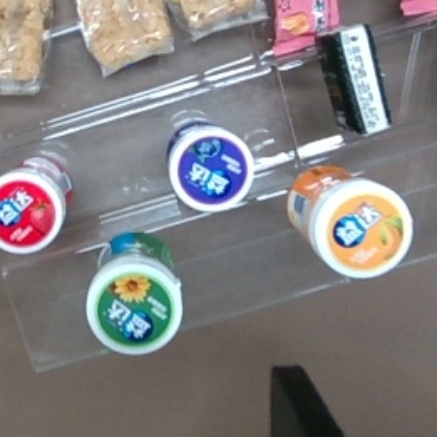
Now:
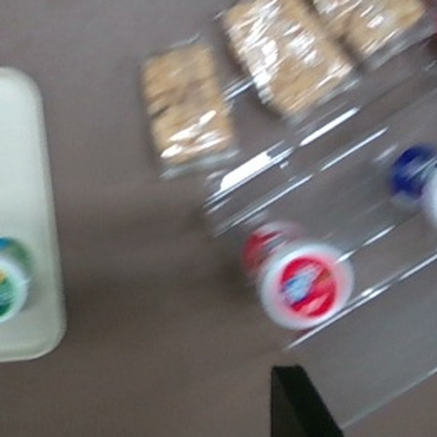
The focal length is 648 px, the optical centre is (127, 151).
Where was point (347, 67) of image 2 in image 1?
[167, 31]
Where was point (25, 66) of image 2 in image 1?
out of view
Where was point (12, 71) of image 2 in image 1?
out of view
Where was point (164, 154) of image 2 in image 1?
out of view
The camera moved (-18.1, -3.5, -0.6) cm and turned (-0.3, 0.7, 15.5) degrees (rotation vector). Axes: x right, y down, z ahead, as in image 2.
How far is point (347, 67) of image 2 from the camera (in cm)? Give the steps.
Match in image 1: (167, 31)
Lens distortion: small
With the camera's turn undone = (167, 31) rotated by (0.3, -0.7, -15.5) degrees = (125, 22)
Parallax in x = 125 - 347 = -222 px
Pixels from centre = 125 - 127 = -2 px
Depth = (focal length × move right - pixels from centre × move ahead) / parallax = (648 × (-18.1) - (-2) × (-0.6)) / (-222) = (-11728.8 - 1.2) / (-222) = -11730 / (-222) = 52.8 cm
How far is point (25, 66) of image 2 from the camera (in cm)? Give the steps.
Match in image 1: out of view, so can't triangulate
Depth ≈ 57.4 cm
